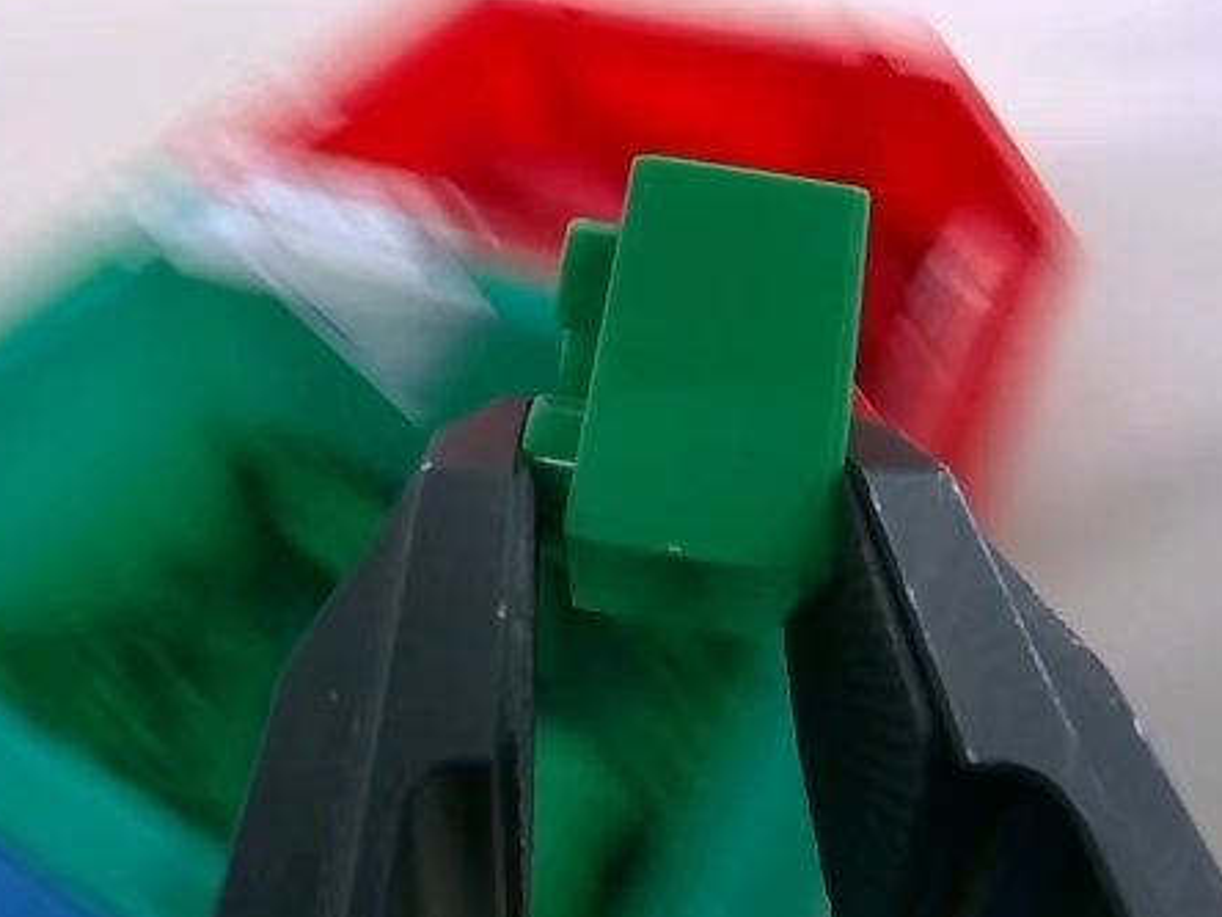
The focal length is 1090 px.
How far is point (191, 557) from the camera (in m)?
0.225
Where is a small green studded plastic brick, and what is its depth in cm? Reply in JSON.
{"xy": [708, 392], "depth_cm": 8.2}
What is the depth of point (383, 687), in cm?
6.1
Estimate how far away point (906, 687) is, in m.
0.061
